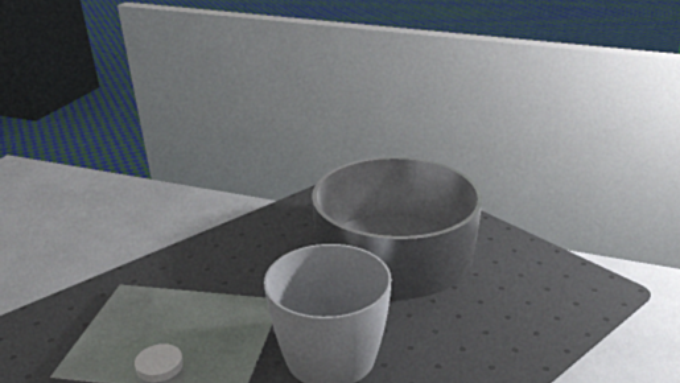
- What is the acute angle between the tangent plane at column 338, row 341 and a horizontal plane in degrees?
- ~84 deg.
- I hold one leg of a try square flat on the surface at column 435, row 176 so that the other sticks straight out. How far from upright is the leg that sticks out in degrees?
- ~89 deg.
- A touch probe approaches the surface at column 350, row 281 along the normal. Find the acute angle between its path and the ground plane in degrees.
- ~8 deg.
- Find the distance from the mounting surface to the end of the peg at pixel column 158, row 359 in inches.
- ~0.3 inches.
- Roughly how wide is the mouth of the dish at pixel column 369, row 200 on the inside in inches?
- ~5.6 inches.
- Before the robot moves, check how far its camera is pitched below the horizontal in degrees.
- ~28 deg.
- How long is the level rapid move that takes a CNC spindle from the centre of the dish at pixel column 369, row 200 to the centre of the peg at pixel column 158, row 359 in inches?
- ~9.5 inches.
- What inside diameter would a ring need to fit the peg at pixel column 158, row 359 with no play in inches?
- ~1.3 inches.
